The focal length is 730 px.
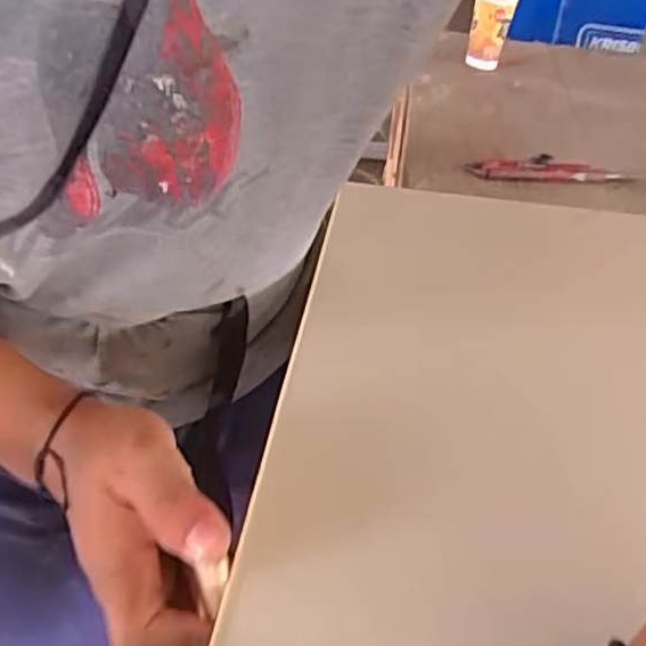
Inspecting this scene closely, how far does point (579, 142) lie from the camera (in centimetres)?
85.4

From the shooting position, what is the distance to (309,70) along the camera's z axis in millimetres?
254

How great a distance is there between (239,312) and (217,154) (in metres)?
0.19

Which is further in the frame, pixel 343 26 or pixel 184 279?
pixel 184 279

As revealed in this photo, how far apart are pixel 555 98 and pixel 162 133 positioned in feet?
2.66

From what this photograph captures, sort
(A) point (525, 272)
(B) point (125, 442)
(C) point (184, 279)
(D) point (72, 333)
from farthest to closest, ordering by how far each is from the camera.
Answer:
(A) point (525, 272) > (D) point (72, 333) > (C) point (184, 279) > (B) point (125, 442)

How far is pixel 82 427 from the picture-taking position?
1.057 feet

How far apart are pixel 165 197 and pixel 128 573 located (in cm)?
14.9

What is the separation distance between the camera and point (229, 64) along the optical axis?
0.24 meters

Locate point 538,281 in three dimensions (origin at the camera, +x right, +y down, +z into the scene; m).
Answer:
(0.165, -0.030, 0.561)

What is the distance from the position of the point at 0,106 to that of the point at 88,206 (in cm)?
5.1

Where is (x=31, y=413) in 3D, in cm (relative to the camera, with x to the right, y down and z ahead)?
(-13.1, 4.2, 33.5)

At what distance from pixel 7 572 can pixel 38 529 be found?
44 millimetres

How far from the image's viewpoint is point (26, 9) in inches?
8.62

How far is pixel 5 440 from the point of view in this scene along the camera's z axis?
337 millimetres

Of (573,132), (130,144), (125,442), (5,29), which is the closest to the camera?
(5,29)

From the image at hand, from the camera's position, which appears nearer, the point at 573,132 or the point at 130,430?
the point at 130,430

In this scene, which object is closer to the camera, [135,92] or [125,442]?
[135,92]

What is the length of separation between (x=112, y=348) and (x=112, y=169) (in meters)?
0.19

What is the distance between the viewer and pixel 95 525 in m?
0.30

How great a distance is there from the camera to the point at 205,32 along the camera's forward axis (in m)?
0.23

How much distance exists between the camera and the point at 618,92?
94.9cm

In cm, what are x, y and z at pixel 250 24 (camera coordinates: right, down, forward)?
(-2.1, -8.6, 23.1)
